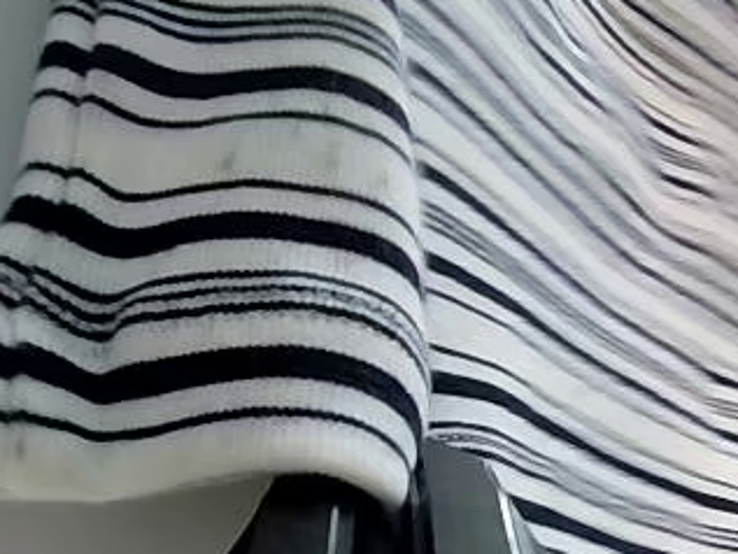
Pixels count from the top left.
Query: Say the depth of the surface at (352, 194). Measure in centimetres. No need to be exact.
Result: ~10 cm
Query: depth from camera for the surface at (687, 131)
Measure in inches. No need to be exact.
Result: ~10 in
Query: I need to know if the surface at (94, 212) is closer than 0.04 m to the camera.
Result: No
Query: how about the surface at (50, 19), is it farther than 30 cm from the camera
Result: No
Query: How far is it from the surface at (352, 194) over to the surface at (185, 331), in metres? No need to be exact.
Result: ~0.03 m
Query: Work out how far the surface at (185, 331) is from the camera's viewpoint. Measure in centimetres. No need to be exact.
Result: ~8 cm
